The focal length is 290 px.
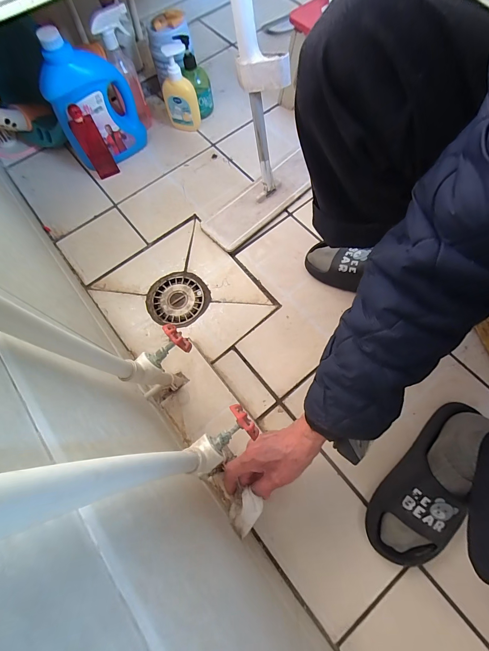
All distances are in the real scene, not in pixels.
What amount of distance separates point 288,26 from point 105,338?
42.51 inches

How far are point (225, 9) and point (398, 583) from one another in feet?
4.998

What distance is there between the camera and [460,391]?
535mm

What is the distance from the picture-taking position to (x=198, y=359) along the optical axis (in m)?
0.543

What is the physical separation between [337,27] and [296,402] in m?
0.488

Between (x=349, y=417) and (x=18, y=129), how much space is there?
0.970 metres

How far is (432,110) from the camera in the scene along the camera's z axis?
0.262m

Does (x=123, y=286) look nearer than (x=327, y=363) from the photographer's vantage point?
No

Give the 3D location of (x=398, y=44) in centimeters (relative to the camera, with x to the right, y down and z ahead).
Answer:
(12.2, -22.3, 23.4)

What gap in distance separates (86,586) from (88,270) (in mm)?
636

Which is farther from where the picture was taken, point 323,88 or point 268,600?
point 268,600

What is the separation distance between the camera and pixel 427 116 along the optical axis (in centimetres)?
26.5

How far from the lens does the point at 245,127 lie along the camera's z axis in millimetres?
792

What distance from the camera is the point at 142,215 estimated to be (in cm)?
69.7

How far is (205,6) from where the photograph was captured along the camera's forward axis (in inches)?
36.88

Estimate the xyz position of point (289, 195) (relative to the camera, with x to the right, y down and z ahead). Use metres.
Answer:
(0.106, -0.306, 0.694)

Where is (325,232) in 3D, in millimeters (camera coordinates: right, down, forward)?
(119, -136, 432)

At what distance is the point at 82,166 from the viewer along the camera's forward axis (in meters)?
0.753

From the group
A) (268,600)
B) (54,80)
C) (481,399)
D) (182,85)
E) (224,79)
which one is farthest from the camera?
(224,79)

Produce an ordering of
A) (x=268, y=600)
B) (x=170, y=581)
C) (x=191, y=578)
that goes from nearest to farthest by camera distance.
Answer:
(x=170, y=581)
(x=191, y=578)
(x=268, y=600)

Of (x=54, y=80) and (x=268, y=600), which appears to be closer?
(x=268, y=600)

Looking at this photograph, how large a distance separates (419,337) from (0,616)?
332mm

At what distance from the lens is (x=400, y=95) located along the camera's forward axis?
0.253 metres
